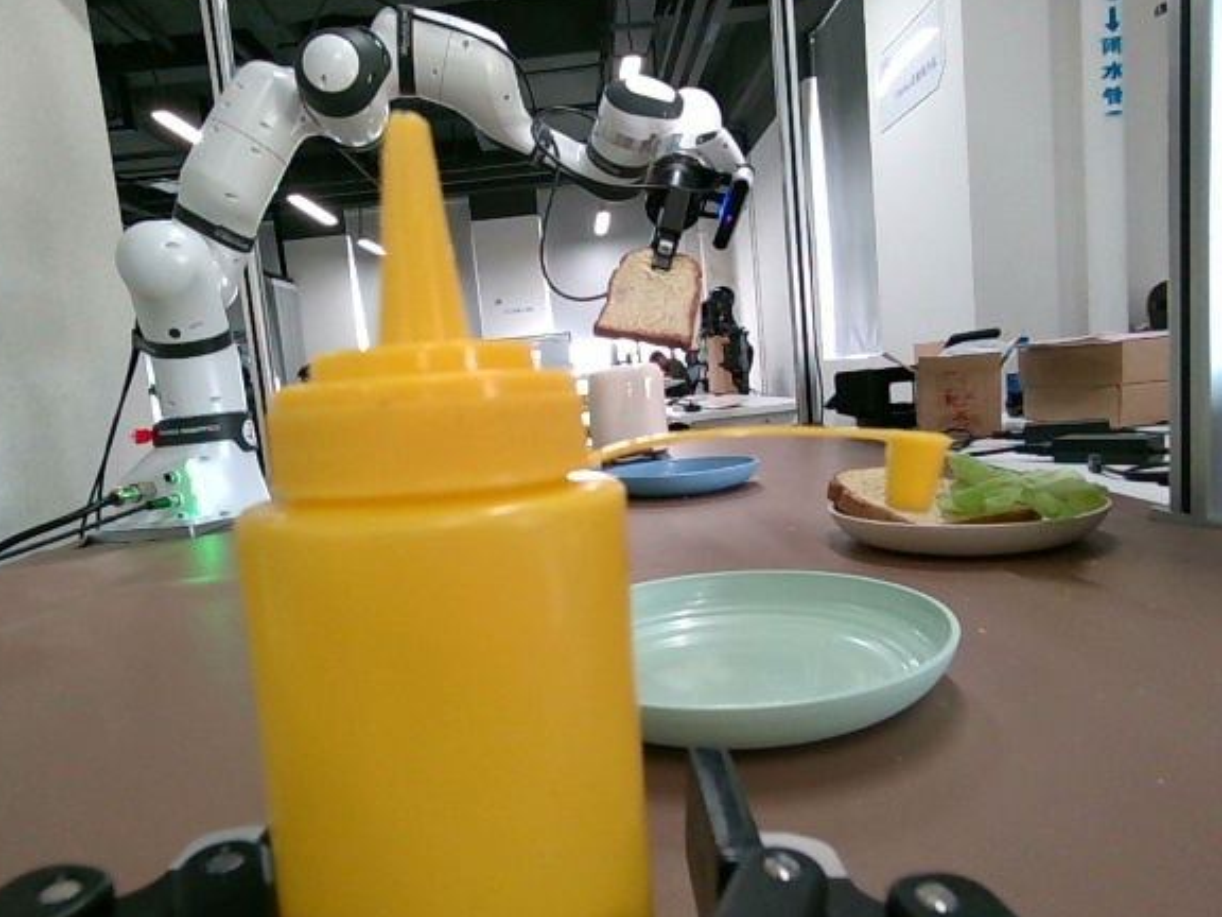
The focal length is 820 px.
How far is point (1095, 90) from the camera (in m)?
2.726
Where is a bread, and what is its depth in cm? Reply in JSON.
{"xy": [856, 491], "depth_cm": 64.8}
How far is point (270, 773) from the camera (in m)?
0.088
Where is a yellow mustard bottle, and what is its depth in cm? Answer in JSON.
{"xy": [435, 550], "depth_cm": 7.8}
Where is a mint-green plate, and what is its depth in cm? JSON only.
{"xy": [752, 656], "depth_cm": 39.8}
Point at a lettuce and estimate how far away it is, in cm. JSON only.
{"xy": [983, 491], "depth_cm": 57.7}
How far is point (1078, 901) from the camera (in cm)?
21.3
